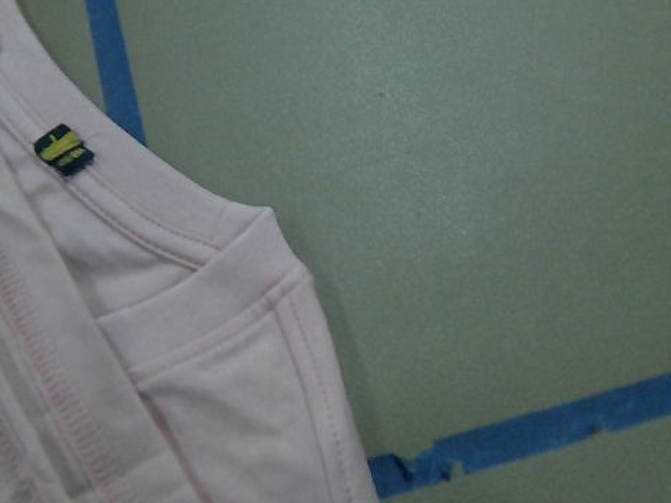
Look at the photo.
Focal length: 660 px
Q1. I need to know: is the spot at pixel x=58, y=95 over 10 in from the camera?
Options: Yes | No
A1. No

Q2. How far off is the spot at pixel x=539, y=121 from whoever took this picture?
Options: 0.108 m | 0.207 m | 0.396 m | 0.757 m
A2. 0.207 m

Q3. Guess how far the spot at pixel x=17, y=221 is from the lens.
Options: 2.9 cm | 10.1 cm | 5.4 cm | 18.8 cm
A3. 18.8 cm

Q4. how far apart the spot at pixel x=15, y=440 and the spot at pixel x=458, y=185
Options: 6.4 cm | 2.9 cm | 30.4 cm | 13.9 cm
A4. 13.9 cm

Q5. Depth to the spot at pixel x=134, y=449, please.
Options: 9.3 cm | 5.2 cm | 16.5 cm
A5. 16.5 cm

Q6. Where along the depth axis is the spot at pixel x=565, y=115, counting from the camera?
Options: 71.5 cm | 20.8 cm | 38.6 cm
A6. 20.8 cm

